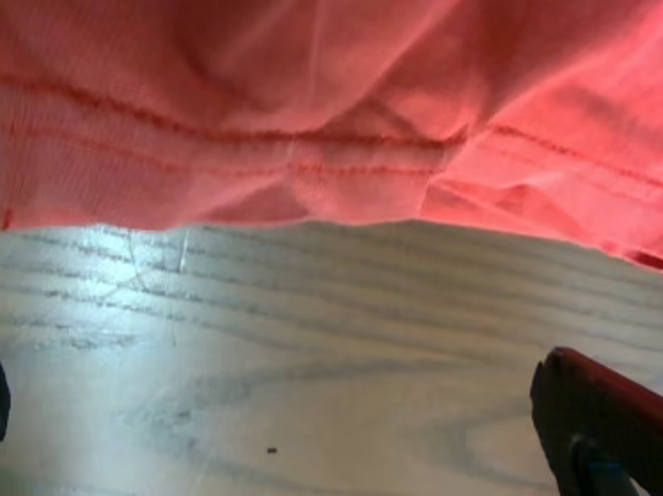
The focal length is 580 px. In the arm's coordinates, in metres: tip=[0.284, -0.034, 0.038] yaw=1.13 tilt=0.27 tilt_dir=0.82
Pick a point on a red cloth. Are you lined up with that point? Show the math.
Red cloth: at (490, 43)
Going straight down, the gripper lands at: (213, 212)
Error right in the picture ~ 0.053 m
Error up in the picture ~ 0.044 m
Picture right, in the arm's axes = (cos(yaw), sin(yaw)) = (cos(1.13), sin(1.13)) = (0.427, 0.904)
Picture up, in the arm's axes = (-sin(yaw), cos(yaw)) = (-0.904, 0.427)
Move = error right * picture right + error up * picture up = 0.053 * (0.427, 0.904) + 0.044 * (-0.904, 0.427) = (-0.017, 0.067) m
New position = tip + move = (0.284, -0.034) + (-0.017, 0.067) = (0.267, 0.033) m
Distance to move = sqrt((-0.017)**2 + 0.067**2) = 0.069 m
Lined up (within 0.02 m)? 0.069 >= 0.02, so no
